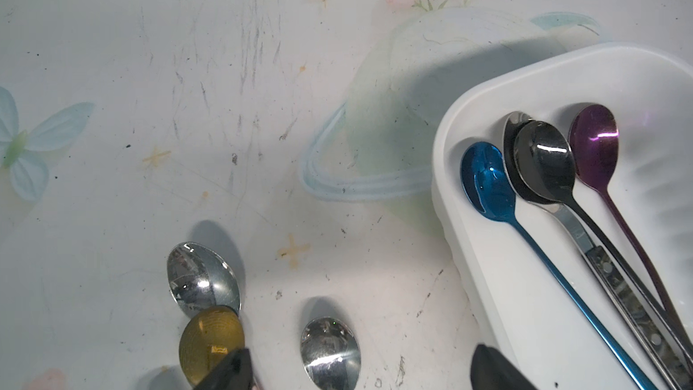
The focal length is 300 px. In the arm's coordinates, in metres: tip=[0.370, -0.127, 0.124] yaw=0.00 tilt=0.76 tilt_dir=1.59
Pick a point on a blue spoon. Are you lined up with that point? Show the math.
Blue spoon: pixel (486, 179)
Going straight down, the gripper lands at: (367, 306)
Offset right in the picture ~ 0.081 m
Offset up in the picture ~ 0.075 m
Picture right, in the arm's axes = (cos(yaw), sin(yaw)) = (cos(0.00), sin(0.00)) = (1.000, 0.000)
Picture up, in the arm's axes = (-sin(yaw), cos(yaw)) = (0.000, 1.000)
Move = offset right * picture right + offset up * picture up = 0.081 * (1.000, 0.000) + 0.075 * (0.000, 1.000) = (0.081, 0.075) m
Target = tip + move = (0.370, -0.127) + (0.081, 0.075) = (0.451, -0.052) m
Distance to move = sqrt(0.081**2 + 0.075**2) = 0.110 m
Lined up (within 0.02 m)? 0.110 >= 0.02, so no
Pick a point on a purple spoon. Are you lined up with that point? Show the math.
Purple spoon: pixel (595, 143)
Going straight down, the gripper lands at: (367, 306)
Offset right in the picture ~ 0.159 m
Offset up in the picture ~ 0.099 m
Picture right, in the arm's axes = (cos(yaw), sin(yaw)) = (cos(0.00), sin(0.00)) = (1.000, 0.000)
Picture up, in the arm's axes = (-sin(yaw), cos(yaw)) = (0.000, 1.000)
Move = offset right * picture right + offset up * picture up = 0.159 * (1.000, 0.000) + 0.099 * (0.000, 1.000) = (0.159, 0.099) m
Target = tip + move = (0.370, -0.127) + (0.159, 0.099) = (0.529, -0.028) m
Distance to move = sqrt(0.159**2 + 0.099**2) = 0.187 m
Lined up (within 0.02 m)? 0.187 >= 0.02, so no
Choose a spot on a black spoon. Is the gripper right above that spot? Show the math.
Black spoon: pixel (544, 161)
Going straight down, the gripper lands at: (367, 306)
Offset right in the picture ~ 0.117 m
Offset up in the picture ~ 0.084 m
Picture right, in the arm's axes = (cos(yaw), sin(yaw)) = (cos(0.00), sin(0.00)) = (1.000, 0.000)
Picture up, in the arm's axes = (-sin(yaw), cos(yaw)) = (0.000, 1.000)
Move = offset right * picture right + offset up * picture up = 0.117 * (1.000, 0.000) + 0.084 * (0.000, 1.000) = (0.117, 0.084) m
Target = tip + move = (0.370, -0.127) + (0.117, 0.084) = (0.487, -0.043) m
Distance to move = sqrt(0.117**2 + 0.084**2) = 0.144 m
Lined up (within 0.02 m)? 0.144 >= 0.02, so no
